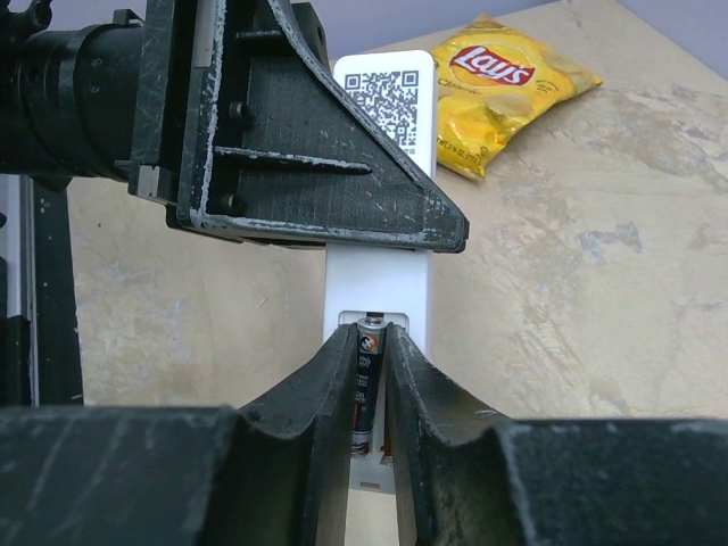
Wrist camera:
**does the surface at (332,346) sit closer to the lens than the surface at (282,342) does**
Yes.

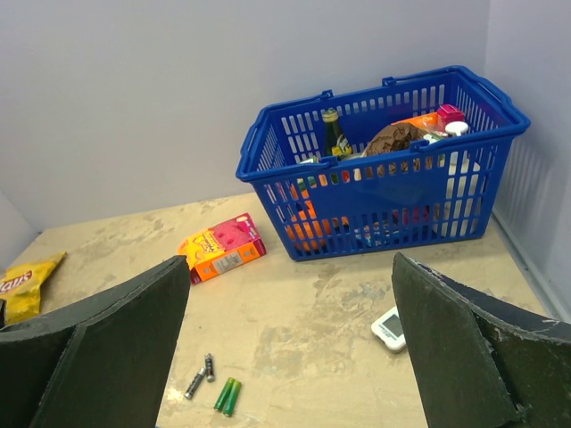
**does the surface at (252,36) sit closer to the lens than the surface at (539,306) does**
No.

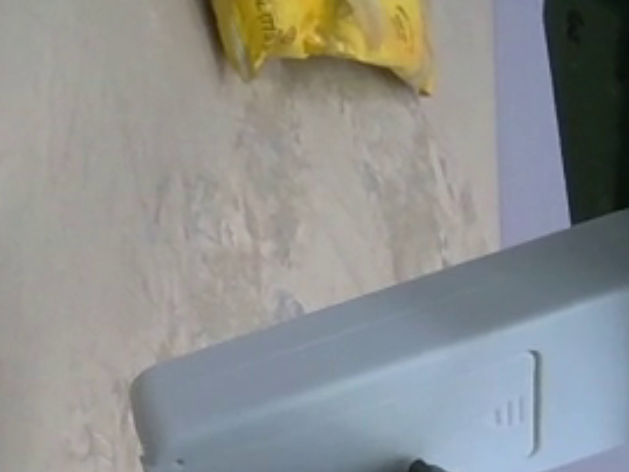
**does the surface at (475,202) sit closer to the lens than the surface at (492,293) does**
No.

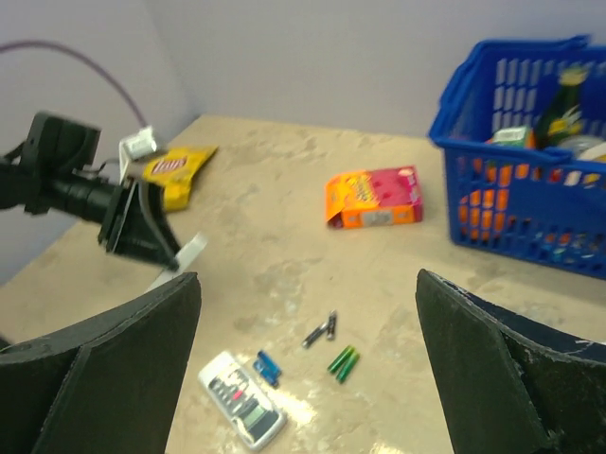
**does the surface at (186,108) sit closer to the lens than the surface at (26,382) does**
No.

